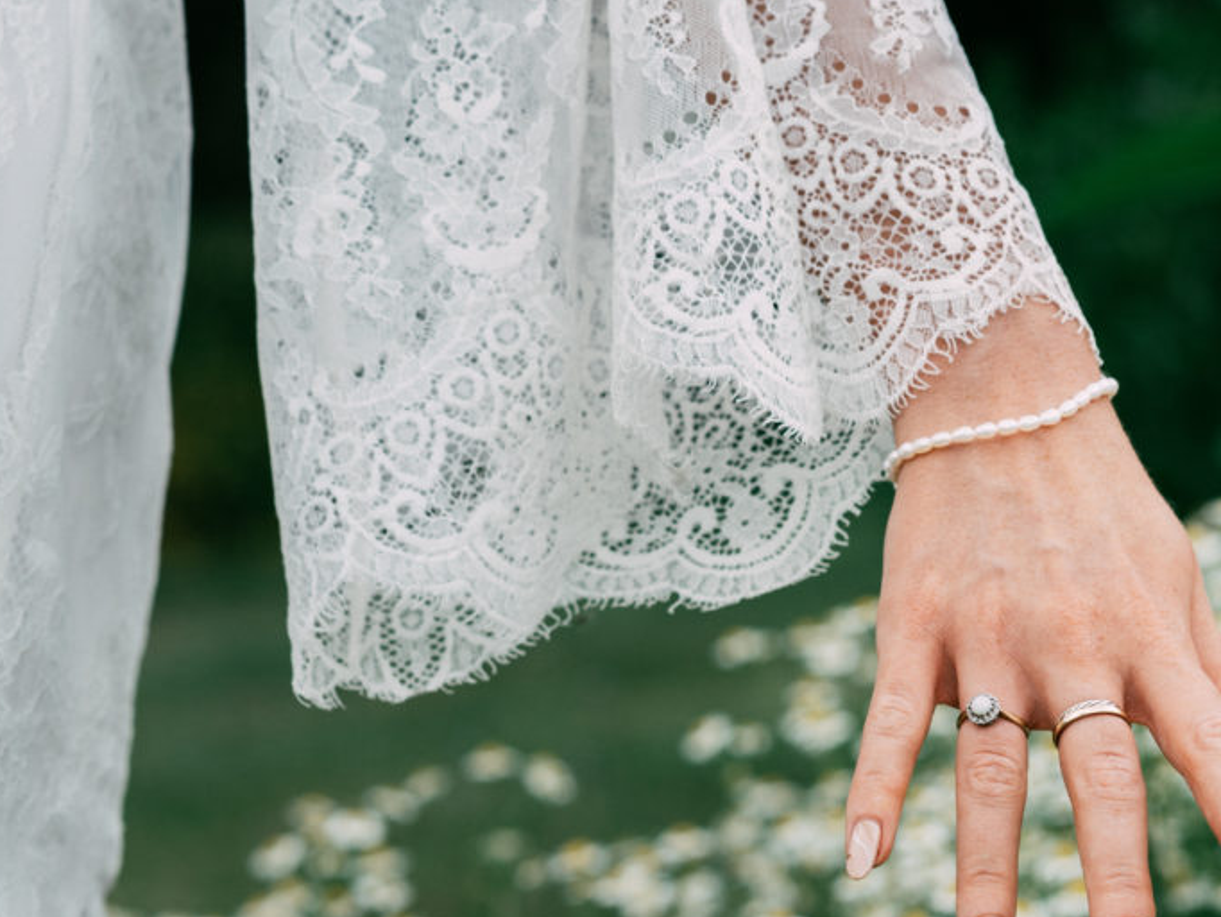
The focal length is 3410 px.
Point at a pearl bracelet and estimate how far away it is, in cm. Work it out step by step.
Pixel: (999, 427)
Edge pixels: (881, 470), (1119, 385)
Size in the image = √((1119 − 881)² + (470 − 385)²) = 253 px
True size ≈ 6.3 cm
Depth = focal length × true size / size in the image = 3410 × 6.3 / 253 = 84.9 cm
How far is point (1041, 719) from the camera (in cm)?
82.0
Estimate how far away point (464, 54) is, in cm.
85.5
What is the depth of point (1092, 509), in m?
0.825
